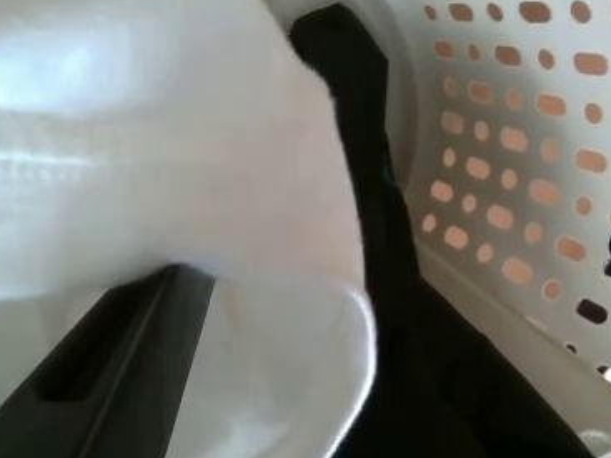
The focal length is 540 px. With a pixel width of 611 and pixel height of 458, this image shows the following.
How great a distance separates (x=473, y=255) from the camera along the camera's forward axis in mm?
424

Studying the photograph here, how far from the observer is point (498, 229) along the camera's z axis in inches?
16.28

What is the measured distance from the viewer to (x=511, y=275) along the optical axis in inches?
15.58

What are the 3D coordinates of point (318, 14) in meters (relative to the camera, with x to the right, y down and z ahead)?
(0.011, -0.156, 0.401)

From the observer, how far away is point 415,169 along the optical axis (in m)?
0.468

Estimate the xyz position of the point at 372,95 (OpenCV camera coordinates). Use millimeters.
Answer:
(52, -102, 414)

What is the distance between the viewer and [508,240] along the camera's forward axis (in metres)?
0.405

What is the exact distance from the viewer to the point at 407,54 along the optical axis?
1.418 ft

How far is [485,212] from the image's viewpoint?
0.425 meters

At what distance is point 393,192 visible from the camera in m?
0.413

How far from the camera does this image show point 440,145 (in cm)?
45.3
